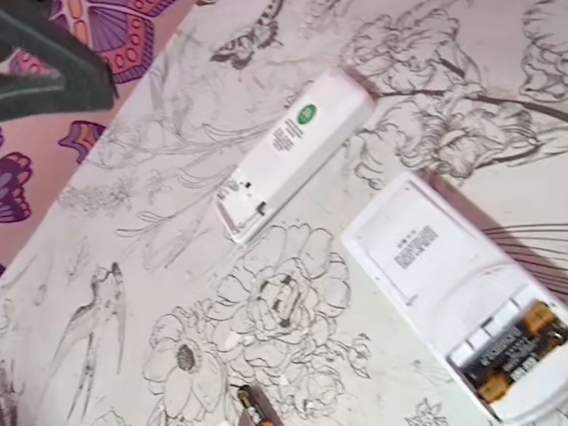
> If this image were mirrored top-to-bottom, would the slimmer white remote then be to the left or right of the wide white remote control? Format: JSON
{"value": "left"}
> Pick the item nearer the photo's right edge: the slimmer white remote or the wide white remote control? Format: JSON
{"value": "the wide white remote control"}
